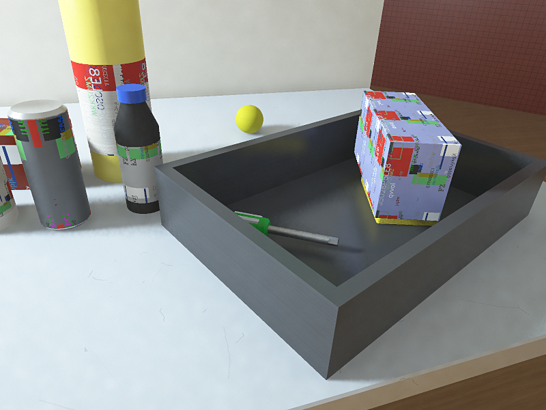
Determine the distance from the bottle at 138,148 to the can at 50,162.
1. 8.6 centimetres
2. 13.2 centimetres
1
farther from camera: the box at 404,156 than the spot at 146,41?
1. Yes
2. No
2
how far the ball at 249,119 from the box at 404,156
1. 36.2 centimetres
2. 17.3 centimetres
1
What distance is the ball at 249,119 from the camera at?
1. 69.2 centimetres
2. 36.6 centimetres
1
